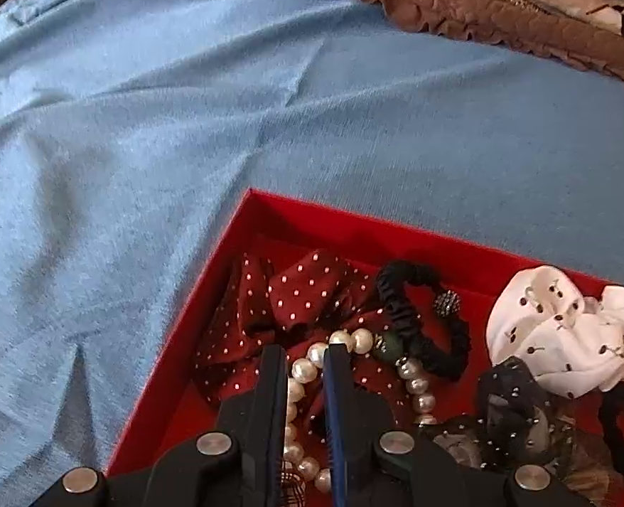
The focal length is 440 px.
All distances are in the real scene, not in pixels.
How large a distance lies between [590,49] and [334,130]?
0.29 m

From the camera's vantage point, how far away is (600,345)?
130 millimetres

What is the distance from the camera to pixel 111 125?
281 millimetres

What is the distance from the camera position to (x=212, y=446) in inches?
3.01

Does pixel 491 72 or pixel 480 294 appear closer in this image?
pixel 480 294

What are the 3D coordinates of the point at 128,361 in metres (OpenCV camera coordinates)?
(-0.087, 0.051, 0.190)

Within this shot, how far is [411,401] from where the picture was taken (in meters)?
0.16

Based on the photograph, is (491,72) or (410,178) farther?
(491,72)

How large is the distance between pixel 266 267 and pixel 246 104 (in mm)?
151

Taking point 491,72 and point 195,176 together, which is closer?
point 195,176

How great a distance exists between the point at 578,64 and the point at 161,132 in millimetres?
388

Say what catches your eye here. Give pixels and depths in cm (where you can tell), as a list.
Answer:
- pearl strand (293, 407)
- red tray (450, 250): 19.0 cm
- red dotted scrunchie (310, 293): 17.4 cm

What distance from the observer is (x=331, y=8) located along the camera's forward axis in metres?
0.35

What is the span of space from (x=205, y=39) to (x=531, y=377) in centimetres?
34.8

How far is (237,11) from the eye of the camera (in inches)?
14.03

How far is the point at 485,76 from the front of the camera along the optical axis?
12.71 inches

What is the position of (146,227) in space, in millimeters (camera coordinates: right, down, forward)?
(-94, -15, 235)

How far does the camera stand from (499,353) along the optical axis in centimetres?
16.7
